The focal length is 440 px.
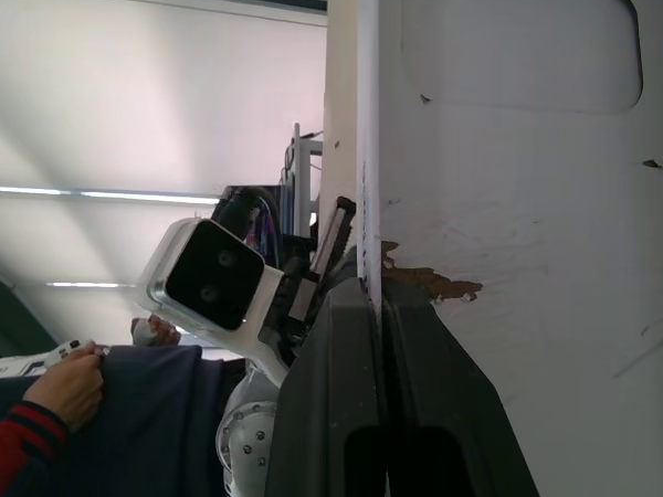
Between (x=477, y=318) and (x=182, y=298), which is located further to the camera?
(x=182, y=298)

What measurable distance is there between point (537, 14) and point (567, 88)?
2.5 centimetres

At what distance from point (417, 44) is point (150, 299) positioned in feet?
0.468

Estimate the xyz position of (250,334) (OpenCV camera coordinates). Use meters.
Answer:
(-0.038, 0.040, 0.202)

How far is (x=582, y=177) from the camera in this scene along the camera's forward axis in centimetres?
12.6

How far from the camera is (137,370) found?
0.904m

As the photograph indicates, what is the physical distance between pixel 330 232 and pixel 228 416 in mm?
160

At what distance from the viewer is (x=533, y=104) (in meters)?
0.127

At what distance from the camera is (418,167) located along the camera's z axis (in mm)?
118

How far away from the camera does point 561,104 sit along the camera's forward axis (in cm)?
12.9

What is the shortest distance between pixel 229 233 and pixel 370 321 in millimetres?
142

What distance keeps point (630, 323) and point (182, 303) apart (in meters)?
0.160

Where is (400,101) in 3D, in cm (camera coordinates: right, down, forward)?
(1.9, -4.1, 12.0)

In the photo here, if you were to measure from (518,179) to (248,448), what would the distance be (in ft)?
0.816

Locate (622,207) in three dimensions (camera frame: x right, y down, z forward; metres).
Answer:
(0.086, -0.012, 0.128)

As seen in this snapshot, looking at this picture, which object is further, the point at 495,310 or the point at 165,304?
the point at 165,304

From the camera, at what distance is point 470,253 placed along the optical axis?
116 millimetres

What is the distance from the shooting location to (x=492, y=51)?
0.127 metres

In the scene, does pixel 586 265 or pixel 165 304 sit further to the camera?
pixel 165 304

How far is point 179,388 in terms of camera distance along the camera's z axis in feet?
2.890

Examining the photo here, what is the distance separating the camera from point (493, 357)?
0.374 feet
